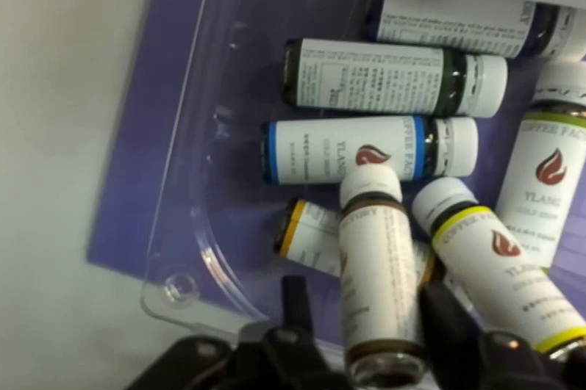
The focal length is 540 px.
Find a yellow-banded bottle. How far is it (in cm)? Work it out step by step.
Position in the image: (506, 277)
Edge pixels: (468, 298), (526, 250)
Apparent size = √((526 - 468)² + (298 - 250)²) = 75 px
Physical size ≈ 2.4 cm
Distance = focal length × physical size / apparent size = 540 × 2.4 / 75 = 17.3 cm
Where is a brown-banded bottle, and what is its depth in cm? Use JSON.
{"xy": [381, 281], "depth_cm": 16.0}
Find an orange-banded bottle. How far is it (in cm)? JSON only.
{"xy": [313, 238], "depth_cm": 20.6}
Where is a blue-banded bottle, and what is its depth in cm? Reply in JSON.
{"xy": [311, 150], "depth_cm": 19.7}
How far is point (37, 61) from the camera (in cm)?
23.1
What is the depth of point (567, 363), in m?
0.123
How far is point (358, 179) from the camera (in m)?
0.191
